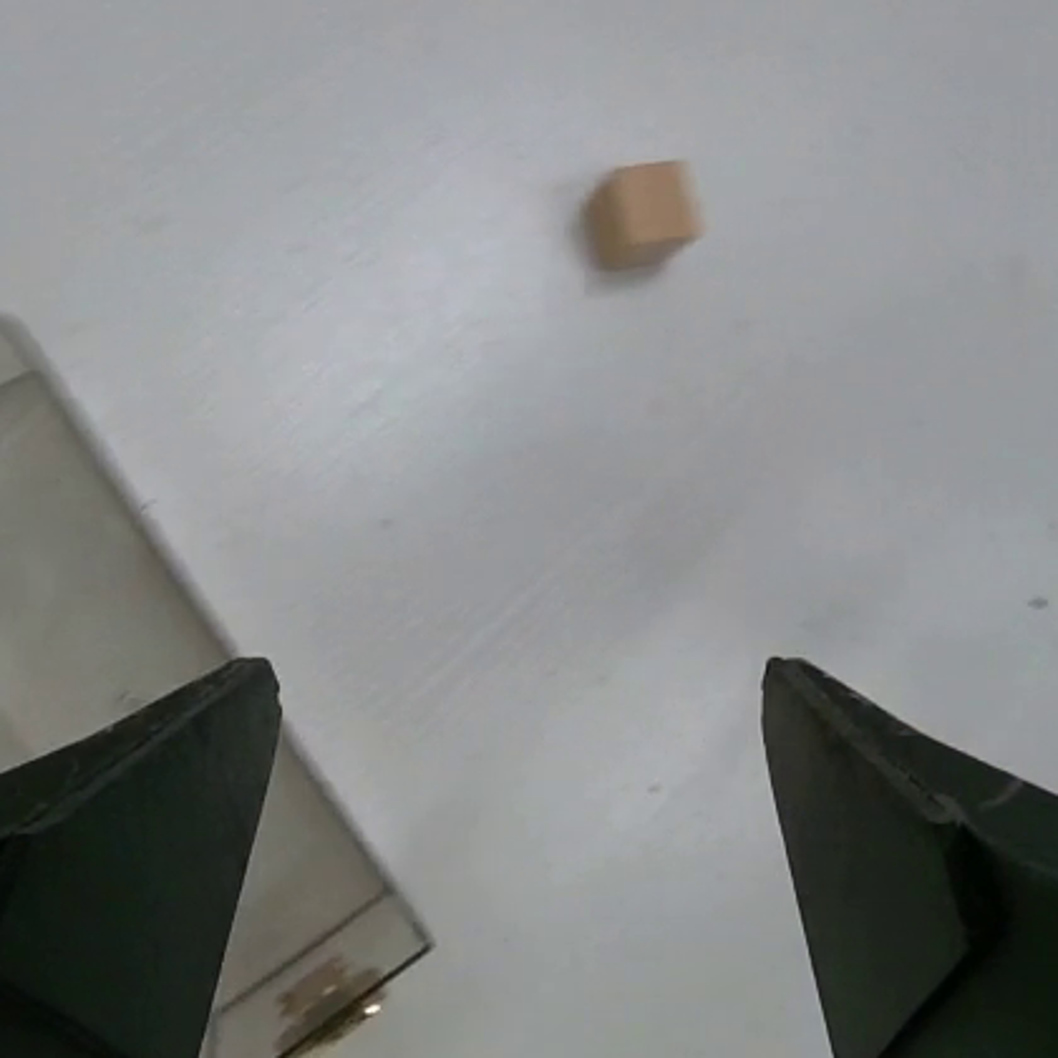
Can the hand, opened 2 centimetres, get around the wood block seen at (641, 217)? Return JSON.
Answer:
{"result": false}
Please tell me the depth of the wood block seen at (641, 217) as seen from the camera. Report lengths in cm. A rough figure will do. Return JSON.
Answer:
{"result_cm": 36}
